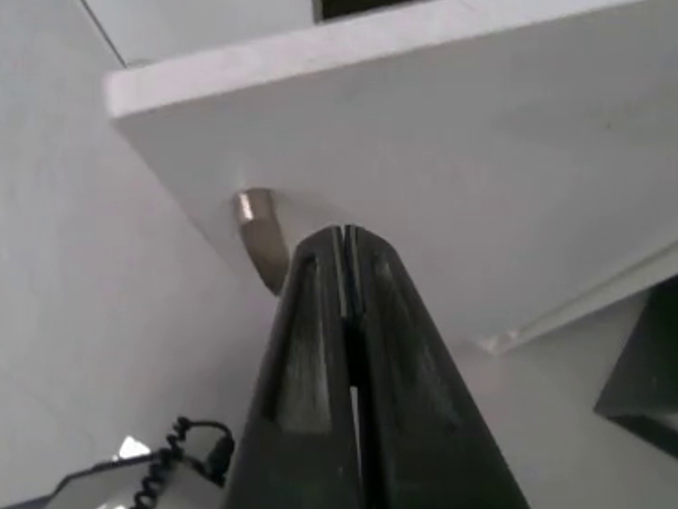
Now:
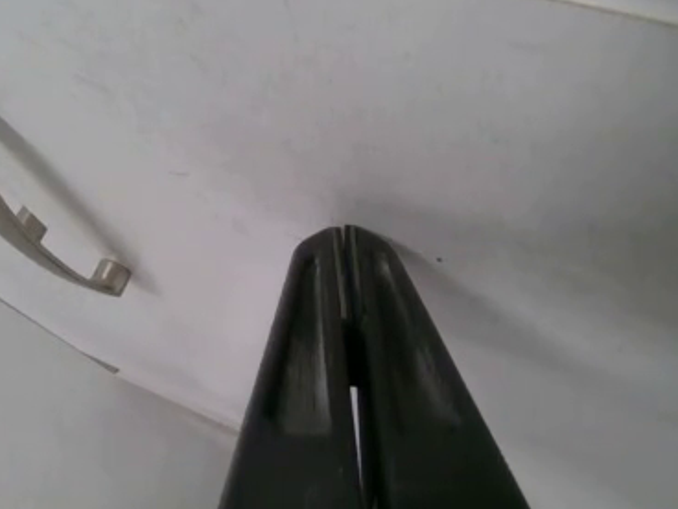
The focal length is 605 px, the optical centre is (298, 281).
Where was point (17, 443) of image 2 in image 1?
[108, 230]
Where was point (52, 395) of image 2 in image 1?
[141, 194]
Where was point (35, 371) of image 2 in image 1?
[127, 171]
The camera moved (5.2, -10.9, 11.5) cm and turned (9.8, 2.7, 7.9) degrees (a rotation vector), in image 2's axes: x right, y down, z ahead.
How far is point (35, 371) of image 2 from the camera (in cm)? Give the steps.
Match in image 1: (127, 171)
Lens distortion: small
Without the rotation = (127, 171) rotated by (-9.8, -2.7, -7.9) degrees = (92, 301)
Parallax in y = 301 - 371 = -70 px
Pixels from centre = 301 - 281 = 20 px
Depth = (focal length × move down - pixels from centre × move ahead) / parallax = (605 × (-10.9) - 20 × 11.5) / (-70) = (-6594.5 - 230) / (-70) = -6824.5 / (-70) = 97.5 cm
